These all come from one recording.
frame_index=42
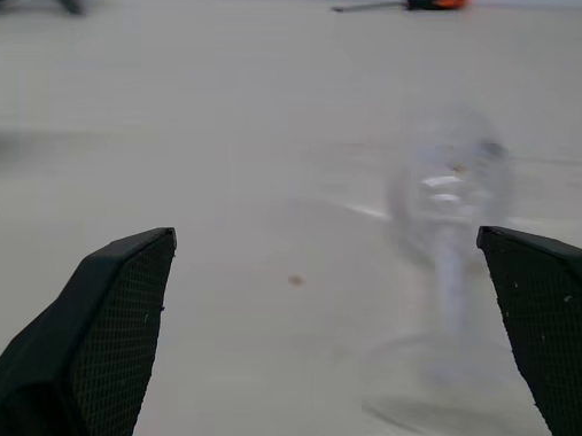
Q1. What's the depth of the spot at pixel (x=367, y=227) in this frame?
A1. 0.293 m

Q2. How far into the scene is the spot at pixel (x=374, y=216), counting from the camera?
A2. 0.301 m

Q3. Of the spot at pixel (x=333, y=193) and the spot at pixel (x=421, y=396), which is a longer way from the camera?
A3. the spot at pixel (x=333, y=193)

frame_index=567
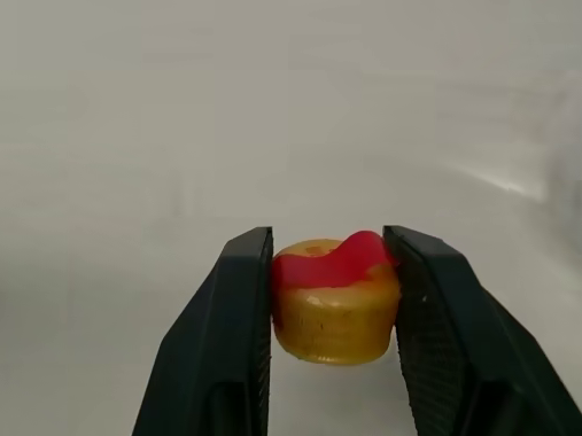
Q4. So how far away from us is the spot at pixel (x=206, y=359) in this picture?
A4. 0.062 m

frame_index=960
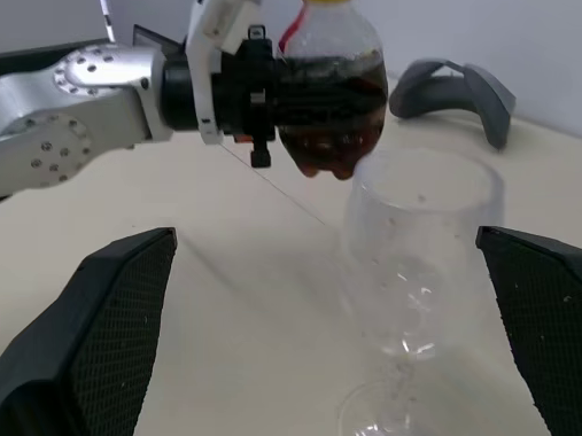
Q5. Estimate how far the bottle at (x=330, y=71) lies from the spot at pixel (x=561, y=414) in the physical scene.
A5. 0.223 m

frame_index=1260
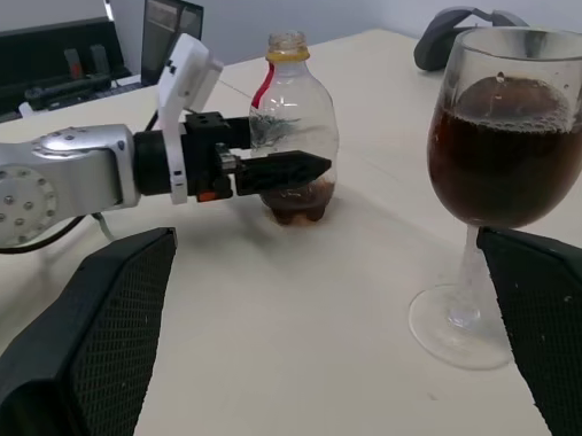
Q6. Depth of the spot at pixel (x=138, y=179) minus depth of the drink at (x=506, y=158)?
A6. 0.123 m

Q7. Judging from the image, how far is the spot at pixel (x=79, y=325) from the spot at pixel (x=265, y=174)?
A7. 0.257 m

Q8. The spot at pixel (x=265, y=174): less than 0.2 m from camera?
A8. no

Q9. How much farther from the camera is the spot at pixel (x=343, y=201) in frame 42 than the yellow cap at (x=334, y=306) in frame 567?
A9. 0.236 m

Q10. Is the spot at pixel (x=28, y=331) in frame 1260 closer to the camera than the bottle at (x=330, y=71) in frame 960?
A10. yes

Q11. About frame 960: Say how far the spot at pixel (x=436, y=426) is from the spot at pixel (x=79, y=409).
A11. 0.269 m

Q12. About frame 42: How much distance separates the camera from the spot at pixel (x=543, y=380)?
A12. 0.081 m

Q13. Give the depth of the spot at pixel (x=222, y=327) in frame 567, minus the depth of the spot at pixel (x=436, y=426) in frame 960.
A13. -0.214 m

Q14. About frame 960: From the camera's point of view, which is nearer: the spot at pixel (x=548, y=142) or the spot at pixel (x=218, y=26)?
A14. the spot at pixel (x=218, y=26)

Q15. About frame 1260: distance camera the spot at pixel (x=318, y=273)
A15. 0.312 m

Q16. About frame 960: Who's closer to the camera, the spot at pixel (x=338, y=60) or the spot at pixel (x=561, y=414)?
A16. the spot at pixel (x=561, y=414)

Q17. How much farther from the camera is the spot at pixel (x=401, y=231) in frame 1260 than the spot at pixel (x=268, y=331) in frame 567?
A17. 0.270 m

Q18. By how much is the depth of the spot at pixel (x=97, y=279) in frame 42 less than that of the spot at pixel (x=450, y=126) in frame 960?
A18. 0.572 m

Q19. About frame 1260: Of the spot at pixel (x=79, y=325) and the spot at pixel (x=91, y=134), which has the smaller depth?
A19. the spot at pixel (x=79, y=325)

